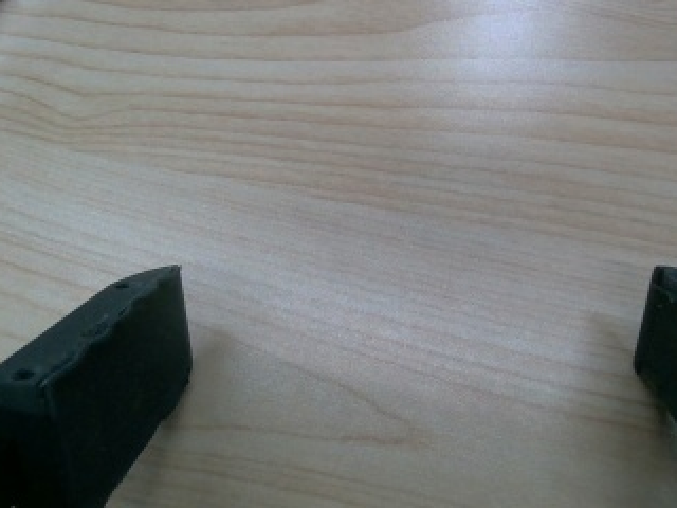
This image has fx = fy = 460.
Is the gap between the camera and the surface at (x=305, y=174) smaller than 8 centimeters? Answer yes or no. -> no
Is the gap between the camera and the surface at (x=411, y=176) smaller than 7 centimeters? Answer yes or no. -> no
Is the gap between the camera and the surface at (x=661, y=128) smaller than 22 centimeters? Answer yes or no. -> yes
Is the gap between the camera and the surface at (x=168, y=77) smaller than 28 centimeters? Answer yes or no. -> yes
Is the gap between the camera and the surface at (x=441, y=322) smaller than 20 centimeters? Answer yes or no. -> yes
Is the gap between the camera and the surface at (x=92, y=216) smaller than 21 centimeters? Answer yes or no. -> yes
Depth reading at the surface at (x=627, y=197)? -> ~10.9 centimeters
